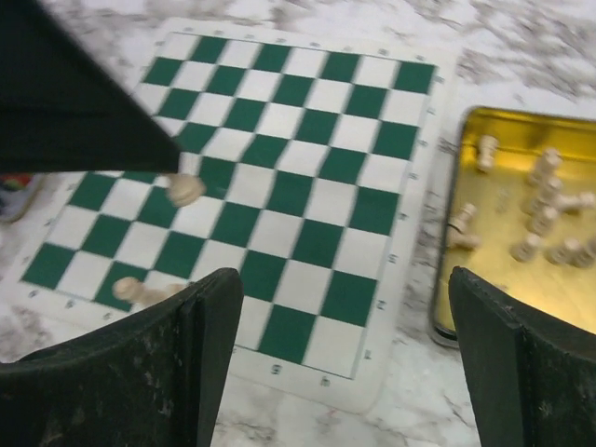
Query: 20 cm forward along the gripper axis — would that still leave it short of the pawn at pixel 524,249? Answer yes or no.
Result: no
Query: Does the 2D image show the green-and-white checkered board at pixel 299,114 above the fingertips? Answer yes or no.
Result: yes
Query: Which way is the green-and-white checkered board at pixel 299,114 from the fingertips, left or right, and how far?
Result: 5.0 cm to the left
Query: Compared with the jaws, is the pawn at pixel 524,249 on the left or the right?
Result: right
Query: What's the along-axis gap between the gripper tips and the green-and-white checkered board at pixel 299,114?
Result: 24.5 cm
